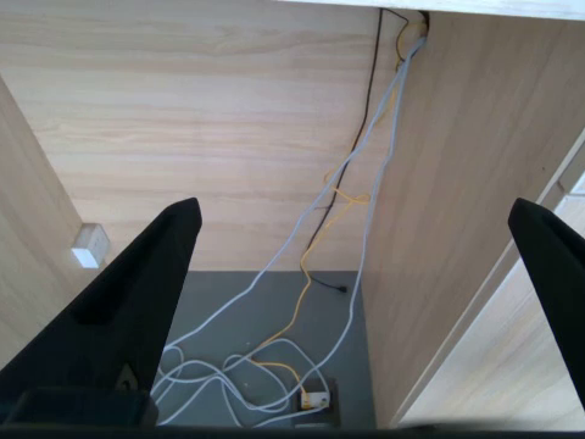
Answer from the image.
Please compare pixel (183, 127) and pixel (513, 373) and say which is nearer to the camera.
pixel (513, 373)

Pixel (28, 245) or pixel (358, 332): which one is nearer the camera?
pixel (28, 245)

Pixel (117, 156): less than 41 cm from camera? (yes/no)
no

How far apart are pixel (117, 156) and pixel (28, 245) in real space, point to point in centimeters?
about 23.9 cm

